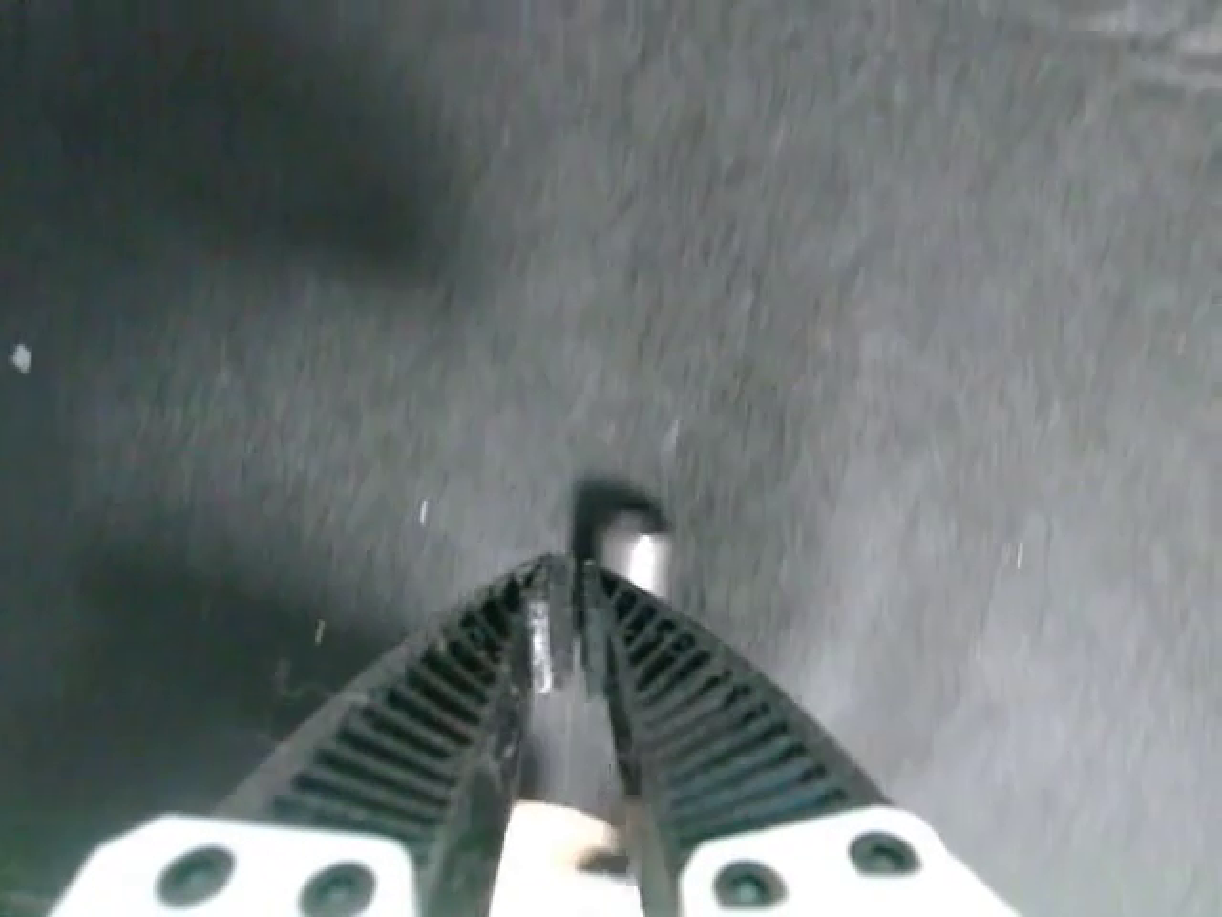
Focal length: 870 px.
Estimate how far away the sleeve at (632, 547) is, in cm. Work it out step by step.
Real size ≈ 1.8 cm
Edges: (600, 531), (670, 567)
Apparent size = √((670 − 600)² + (567 − 531)²) = 79 px
Depth = focal length × real size ÷ apparent size = 870 × 1.8 ÷ 79 = 19.8 cm
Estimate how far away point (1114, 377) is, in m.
0.199
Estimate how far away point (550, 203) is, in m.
0.183
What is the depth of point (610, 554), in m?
0.198
